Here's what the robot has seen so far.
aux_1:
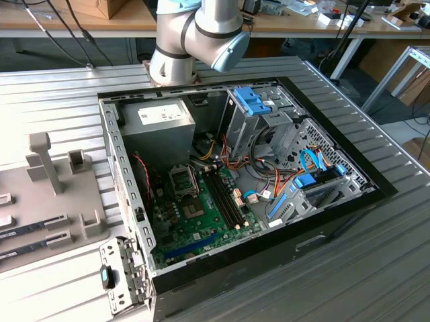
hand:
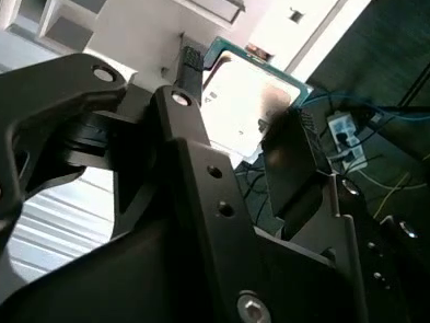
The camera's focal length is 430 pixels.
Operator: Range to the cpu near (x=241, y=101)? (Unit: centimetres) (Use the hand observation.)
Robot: 14.7 cm
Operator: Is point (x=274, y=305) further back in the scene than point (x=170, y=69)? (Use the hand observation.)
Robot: No
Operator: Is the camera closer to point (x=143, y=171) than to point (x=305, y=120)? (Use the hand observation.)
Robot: Yes
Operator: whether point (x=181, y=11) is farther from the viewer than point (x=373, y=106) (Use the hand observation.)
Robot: No
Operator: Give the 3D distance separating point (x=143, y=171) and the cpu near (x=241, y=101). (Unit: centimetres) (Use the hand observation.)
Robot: 5.4 cm
